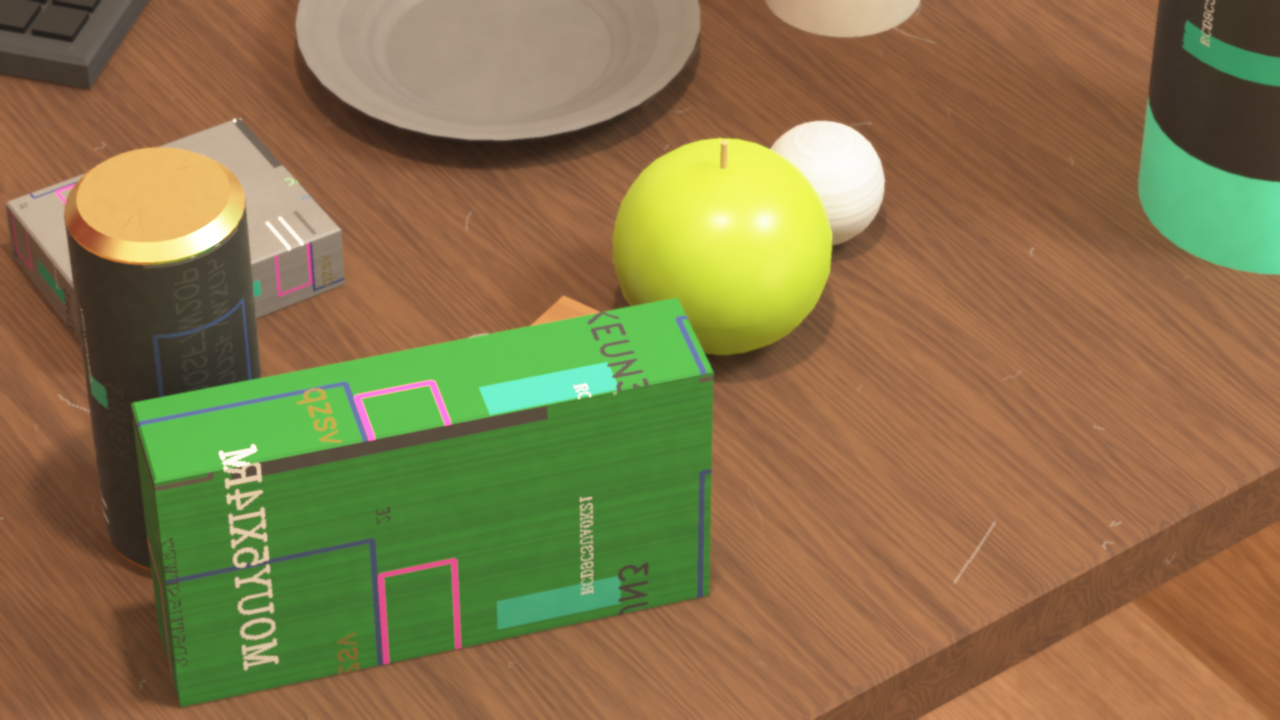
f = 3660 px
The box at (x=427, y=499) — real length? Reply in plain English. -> It measures roughly 16.9cm.
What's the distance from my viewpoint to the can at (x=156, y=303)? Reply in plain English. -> Around 106.7cm.
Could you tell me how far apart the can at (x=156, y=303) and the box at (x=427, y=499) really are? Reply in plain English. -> Just about 9.8cm.
